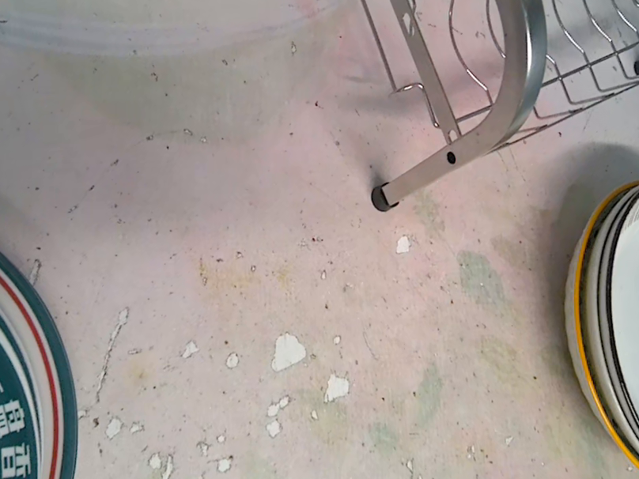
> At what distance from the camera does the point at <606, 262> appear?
337 mm
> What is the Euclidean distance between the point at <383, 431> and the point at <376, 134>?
168 mm
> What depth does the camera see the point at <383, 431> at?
315 mm
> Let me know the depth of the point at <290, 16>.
327 mm
